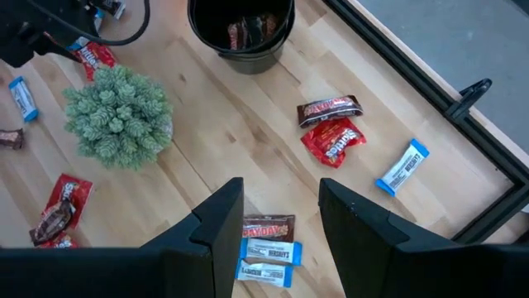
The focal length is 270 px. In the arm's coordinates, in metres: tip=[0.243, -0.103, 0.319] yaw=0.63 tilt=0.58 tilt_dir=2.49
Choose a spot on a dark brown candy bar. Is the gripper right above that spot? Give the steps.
Dark brown candy bar: pixel (342, 107)
Where the gripper would land: (306, 197)
Gap right in the picture ≈ 0.059 m
Gap up in the picture ≈ 0.137 m
Picture right, in the arm's axes = (cos(yaw), sin(yaw)) = (cos(0.63), sin(0.63)) = (0.808, 0.589)
Picture up, in the arm's axes = (-sin(yaw), cos(yaw)) = (-0.589, 0.808)
Move = gap right × picture right + gap up × picture up = 0.059 × (0.808, 0.589) + 0.137 × (-0.589, 0.808) = (-0.033, 0.145) m
New position = tip + move = (0.243, -0.103) + (-0.033, 0.145) = (0.210, 0.042) m
Length of the move = √((-0.033)² + 0.145²) = 0.149 m
Lined up (within 0.02 m)? 0.149 ≥ 0.02, so no
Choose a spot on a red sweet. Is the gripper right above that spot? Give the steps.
Red sweet: pixel (335, 135)
Where the gripper would land: (306, 197)
Gap right in the picture ≈ 0.047 m
Gap up in the picture ≈ 0.096 m
Picture right, in the arm's axes = (cos(yaw), sin(yaw)) = (cos(0.63), sin(0.63)) = (0.808, 0.589)
Picture up, in the arm's axes = (-sin(yaw), cos(yaw)) = (-0.589, 0.808)
Move = gap right × picture right + gap up × picture up = 0.047 × (0.808, 0.589) + 0.096 × (-0.589, 0.808) = (-0.019, 0.105) m
New position = tip + move = (0.243, -0.103) + (-0.019, 0.105) = (0.224, 0.002) m
Length of the move = √((-0.019)² + 0.105²) = 0.107 m
Lined up (within 0.02 m)? 0.107 ≥ 0.02, so no
